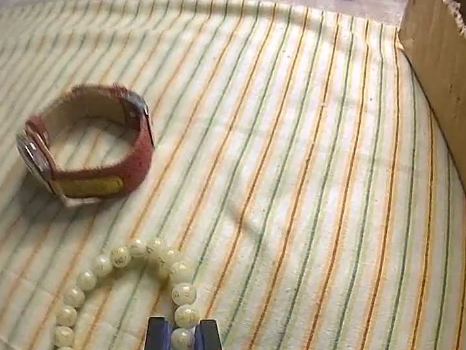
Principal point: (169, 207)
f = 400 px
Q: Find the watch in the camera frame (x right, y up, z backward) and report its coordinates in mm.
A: [-27, 54, -177]
